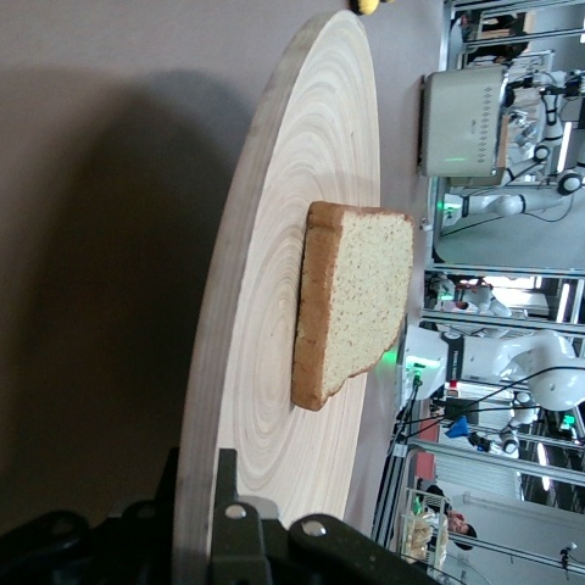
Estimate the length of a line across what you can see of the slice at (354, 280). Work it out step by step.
Physical size ≈ 10.0 cm
Edges: (343, 386), (363, 207)
Size in the image = √((363 - 343)² + (386 - 207)²) = 180 px
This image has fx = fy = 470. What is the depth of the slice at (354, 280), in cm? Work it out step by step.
Distance = focal length · physical size / size in the image = 470 · 10.0 / 180 = 26.1 cm
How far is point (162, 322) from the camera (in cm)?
20.8
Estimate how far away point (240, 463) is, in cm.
18.2
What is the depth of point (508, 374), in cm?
114.5
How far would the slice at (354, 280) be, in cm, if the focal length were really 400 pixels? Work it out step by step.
Distance = focal length · physical size / size in the image = 400 · 10.0 / 180 = 22.2 cm
